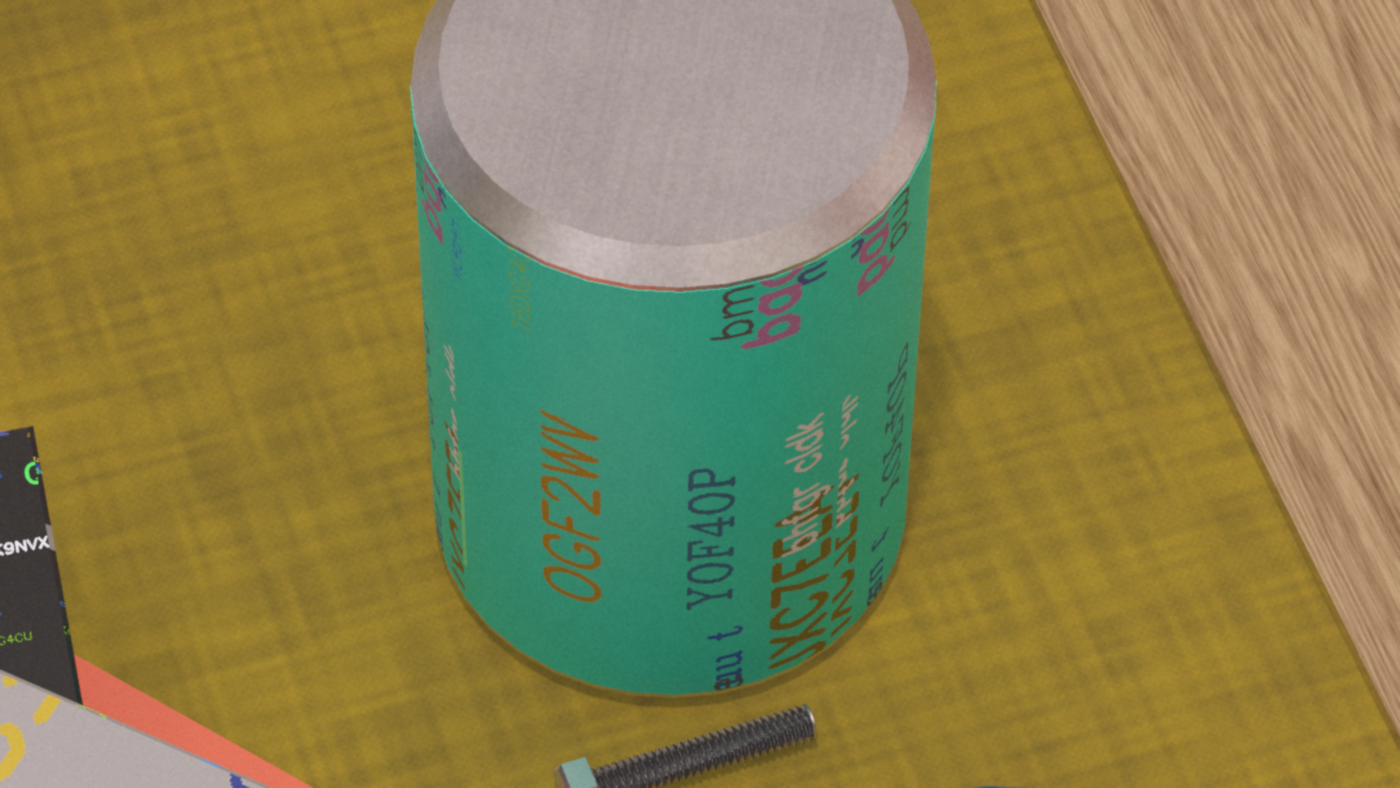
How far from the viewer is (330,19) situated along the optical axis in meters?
0.857

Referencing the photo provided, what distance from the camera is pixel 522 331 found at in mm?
708

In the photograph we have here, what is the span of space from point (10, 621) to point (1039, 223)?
19.1cm

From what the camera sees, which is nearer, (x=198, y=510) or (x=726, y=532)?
(x=726, y=532)

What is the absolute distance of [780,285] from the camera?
0.694 m

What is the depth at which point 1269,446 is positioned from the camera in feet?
5.183

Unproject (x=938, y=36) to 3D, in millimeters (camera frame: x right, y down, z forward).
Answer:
(40, -61, 857)

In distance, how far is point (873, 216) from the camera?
0.697 meters

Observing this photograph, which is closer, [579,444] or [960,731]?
[579,444]

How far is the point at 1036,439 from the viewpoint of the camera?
2.645ft

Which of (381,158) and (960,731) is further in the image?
(381,158)

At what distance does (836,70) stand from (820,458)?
6.0 cm

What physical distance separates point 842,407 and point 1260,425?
0.872m

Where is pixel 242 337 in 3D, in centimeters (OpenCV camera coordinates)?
(-7.4, -0.9, 81.7)

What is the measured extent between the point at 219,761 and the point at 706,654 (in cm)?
7.6

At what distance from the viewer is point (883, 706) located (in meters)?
0.775

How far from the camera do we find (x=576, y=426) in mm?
719
